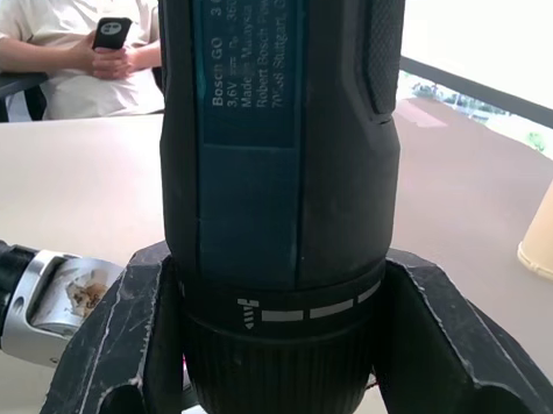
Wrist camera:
In the actual world, the surface at (x=313, y=390) is how far from the seated person at pixel (x=91, y=43), in centimeters? Return JSON. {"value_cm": 126.5}
What's the depth of the seated person at pixel (x=91, y=43) in this frame, in centimeters? Return JSON. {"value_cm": 115.4}
Camera-to-surface at (x=460, y=199) range, in centimeters? Return JSON. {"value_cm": 56.3}
